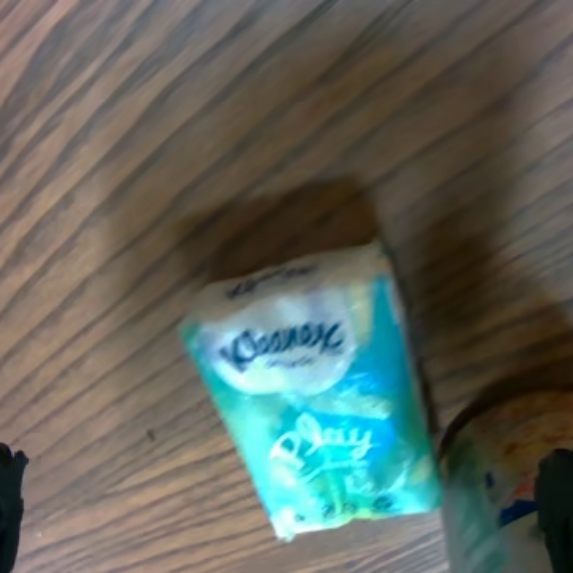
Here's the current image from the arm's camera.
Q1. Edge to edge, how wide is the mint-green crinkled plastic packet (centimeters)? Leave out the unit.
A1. 5.0

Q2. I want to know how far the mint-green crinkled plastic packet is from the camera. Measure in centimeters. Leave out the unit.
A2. 12.1

